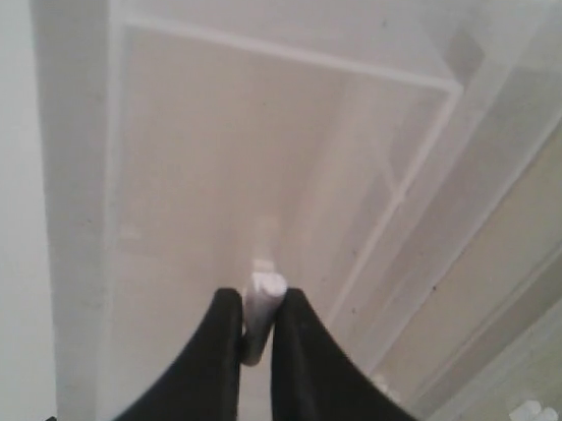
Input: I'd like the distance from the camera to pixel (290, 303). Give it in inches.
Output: about 4.2 in
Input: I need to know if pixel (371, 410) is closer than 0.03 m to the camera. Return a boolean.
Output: false
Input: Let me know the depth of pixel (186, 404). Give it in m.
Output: about 0.071 m
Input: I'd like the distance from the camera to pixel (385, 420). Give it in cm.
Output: about 6.9 cm
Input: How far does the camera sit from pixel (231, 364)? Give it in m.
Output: about 0.086 m
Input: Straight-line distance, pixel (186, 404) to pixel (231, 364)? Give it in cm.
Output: about 1.6 cm
